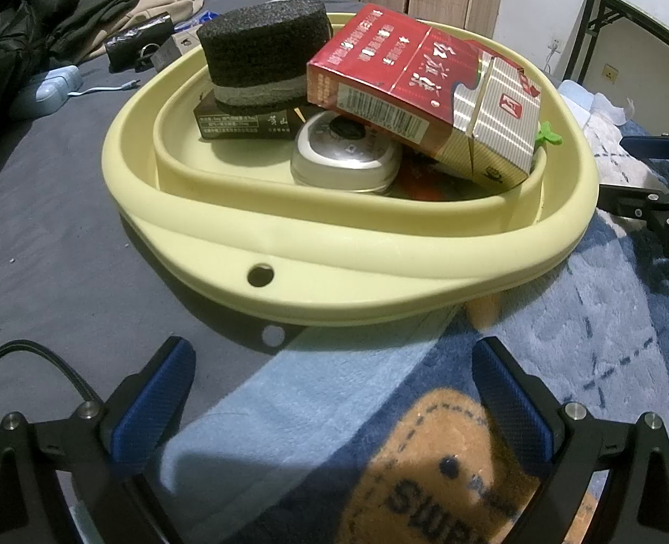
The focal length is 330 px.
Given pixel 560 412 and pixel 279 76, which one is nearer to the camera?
pixel 560 412

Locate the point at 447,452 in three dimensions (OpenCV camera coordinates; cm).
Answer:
(3.6, 5.9, 8.9)

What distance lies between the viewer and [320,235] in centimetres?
9.1

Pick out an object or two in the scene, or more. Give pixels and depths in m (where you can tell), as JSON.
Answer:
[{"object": "pale yellow basin", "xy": [346, 264], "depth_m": 0.089}, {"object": "round tin", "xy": [346, 157], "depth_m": 0.119}, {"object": "black foam cylinder", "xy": [266, 48], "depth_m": 0.112}, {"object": "dark box", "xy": [239, 123]}]

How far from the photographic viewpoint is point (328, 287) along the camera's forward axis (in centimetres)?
8.7

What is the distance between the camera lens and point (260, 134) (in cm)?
17.0

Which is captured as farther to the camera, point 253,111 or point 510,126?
point 253,111

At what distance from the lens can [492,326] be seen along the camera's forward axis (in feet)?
0.373

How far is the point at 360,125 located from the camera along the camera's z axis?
0.407ft

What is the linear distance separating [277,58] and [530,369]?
0.165 metres

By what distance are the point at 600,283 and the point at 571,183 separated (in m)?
0.056

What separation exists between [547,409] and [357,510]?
2.40 inches

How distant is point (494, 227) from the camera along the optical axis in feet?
0.371

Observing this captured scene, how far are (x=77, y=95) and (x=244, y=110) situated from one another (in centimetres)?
28.1

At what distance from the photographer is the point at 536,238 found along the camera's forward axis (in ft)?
0.296

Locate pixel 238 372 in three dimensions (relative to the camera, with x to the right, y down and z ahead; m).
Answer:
(-0.032, 0.034, 0.103)

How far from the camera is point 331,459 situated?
0.088m

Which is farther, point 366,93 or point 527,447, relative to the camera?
point 366,93
